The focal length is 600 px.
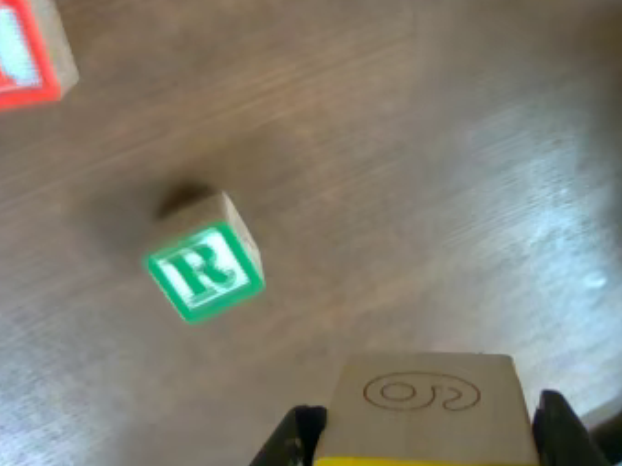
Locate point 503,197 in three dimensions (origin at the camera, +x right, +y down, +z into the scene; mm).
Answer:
(84, -16, 250)

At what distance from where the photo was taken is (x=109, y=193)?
0.739ft

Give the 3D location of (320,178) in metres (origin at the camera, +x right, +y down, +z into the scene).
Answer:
(0.004, -0.021, 0.234)

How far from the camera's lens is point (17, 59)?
176 mm

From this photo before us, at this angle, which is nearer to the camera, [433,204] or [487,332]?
[433,204]

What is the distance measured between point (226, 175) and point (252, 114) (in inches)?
0.97

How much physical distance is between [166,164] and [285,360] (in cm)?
9.9

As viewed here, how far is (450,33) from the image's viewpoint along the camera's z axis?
218 millimetres

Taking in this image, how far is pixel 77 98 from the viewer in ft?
0.692

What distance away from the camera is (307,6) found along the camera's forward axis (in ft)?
0.683

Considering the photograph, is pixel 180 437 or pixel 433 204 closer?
pixel 433 204

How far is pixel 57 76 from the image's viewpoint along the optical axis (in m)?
0.183

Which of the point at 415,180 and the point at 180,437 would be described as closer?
the point at 415,180

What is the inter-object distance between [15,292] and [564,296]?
23.2 cm

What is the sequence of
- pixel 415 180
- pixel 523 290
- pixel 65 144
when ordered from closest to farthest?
pixel 65 144 < pixel 415 180 < pixel 523 290

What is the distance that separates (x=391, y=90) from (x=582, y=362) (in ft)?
0.594

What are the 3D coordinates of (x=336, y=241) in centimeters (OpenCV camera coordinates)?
(1.1, 0.3, 24.6)

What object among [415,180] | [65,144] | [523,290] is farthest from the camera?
[523,290]

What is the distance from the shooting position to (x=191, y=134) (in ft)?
0.723

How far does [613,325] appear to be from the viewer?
0.290 metres

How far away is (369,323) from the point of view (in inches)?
10.43

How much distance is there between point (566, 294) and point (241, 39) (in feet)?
0.618

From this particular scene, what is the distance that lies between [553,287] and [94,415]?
209 mm
